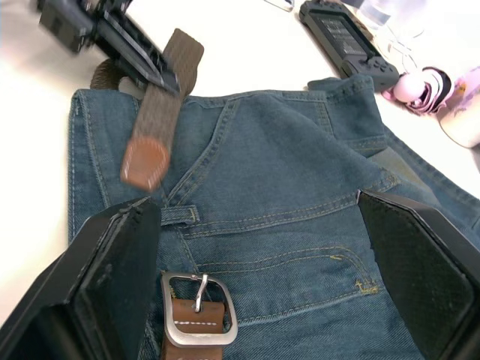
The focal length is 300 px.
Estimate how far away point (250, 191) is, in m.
0.230
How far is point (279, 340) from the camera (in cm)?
17.0
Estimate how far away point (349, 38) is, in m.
0.481
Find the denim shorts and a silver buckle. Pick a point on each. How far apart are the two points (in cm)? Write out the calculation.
Denim shorts: pixel (271, 166), depth ≈ 25.3 cm
Silver buckle: pixel (181, 339), depth ≈ 13.7 cm
Gap in the image plane ≈ 10.1 cm
Depth gap = 25.3 - 13.7 = 11.6 cm
Total distance = sqrt(gap in the image plane^2 + depth gap^2) = sqrt(10.1^2 + 11.6^2) = 15.4 cm
